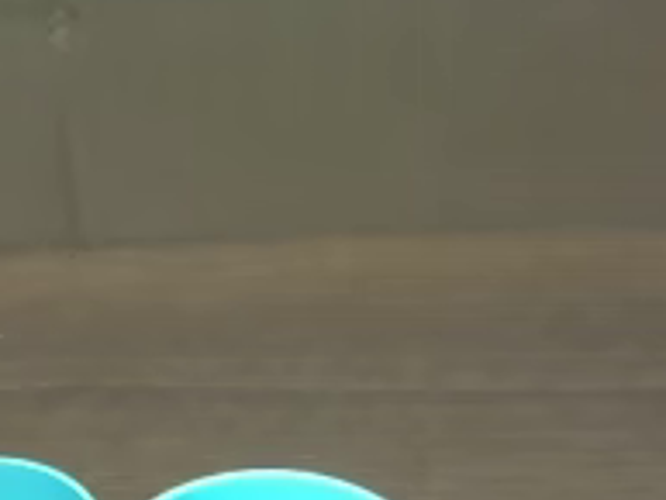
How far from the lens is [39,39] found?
0.571 meters

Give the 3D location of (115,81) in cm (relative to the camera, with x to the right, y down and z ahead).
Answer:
(-11.4, -8.9, 58.5)

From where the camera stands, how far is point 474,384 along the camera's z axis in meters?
0.494

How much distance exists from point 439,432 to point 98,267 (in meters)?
0.231

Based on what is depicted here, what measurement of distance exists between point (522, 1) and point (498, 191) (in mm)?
99

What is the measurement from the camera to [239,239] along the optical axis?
629mm

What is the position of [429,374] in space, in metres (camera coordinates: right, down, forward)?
(0.038, 0.053, 0.503)

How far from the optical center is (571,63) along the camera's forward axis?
1.974 feet

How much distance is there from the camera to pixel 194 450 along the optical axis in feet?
1.467

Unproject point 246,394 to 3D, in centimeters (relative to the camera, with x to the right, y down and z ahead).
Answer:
(-3.8, 6.2, 48.7)

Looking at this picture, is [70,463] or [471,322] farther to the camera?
[471,322]

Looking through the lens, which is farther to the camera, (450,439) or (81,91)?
(81,91)

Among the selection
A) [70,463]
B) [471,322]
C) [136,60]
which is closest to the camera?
[70,463]

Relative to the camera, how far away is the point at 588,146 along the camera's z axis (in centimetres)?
62.1

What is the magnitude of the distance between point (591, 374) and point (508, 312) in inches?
2.45

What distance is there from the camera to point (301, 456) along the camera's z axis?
1.457ft

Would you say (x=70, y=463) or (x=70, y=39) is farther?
(x=70, y=39)

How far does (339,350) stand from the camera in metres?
0.521

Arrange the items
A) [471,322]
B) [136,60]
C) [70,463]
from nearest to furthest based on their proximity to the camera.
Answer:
[70,463], [471,322], [136,60]

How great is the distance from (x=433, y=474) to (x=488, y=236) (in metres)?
0.222

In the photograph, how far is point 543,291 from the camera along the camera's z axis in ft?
1.882

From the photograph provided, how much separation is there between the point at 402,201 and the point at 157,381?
0.191 m

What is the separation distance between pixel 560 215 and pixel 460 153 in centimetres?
6.4
